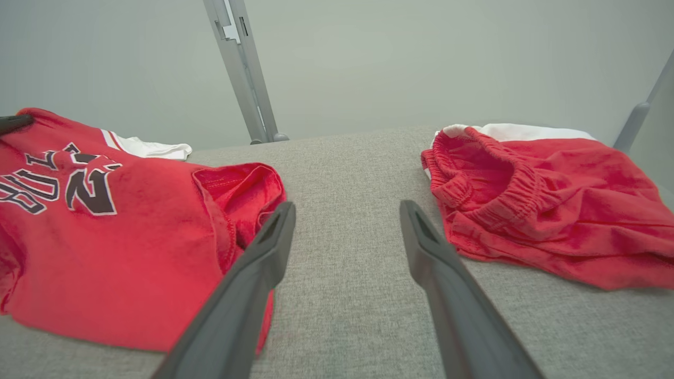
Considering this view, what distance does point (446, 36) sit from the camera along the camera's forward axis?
562 mm

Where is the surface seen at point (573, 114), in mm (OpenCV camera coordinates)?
(618, -197, 668)

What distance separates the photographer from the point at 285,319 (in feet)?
0.506

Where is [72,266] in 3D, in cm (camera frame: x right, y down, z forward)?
(-19.2, 5.6, 18.3)

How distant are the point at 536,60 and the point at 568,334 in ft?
2.230

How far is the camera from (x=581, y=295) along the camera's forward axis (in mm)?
151

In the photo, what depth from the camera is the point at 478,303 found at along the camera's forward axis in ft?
0.218

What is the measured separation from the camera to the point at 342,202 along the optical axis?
0.232 meters

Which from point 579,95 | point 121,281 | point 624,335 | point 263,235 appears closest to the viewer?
point 263,235

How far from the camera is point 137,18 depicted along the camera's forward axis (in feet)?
1.685

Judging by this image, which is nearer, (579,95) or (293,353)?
(293,353)

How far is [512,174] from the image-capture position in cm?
17.8

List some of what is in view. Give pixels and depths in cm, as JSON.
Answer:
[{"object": "shorts", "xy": [550, 205], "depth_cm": 15.0}, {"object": "garment", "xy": [130, 237], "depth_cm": 20.6}]

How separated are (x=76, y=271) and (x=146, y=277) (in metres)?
0.054

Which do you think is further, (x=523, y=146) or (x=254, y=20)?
(x=254, y=20)

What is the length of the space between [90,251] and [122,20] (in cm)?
56.4

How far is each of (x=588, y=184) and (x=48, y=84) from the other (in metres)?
0.970

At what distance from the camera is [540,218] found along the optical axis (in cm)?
15.3
